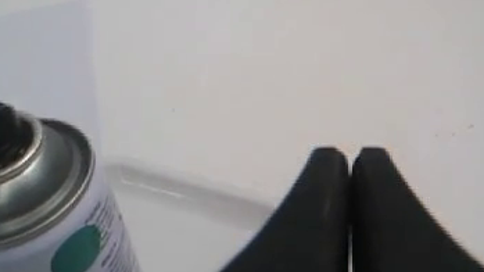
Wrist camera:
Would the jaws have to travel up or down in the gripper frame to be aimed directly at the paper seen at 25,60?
Down.
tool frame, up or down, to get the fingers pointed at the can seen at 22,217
Down.
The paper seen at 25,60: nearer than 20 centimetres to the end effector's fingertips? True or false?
False.
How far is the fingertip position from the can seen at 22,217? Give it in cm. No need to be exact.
~15 centimetres.
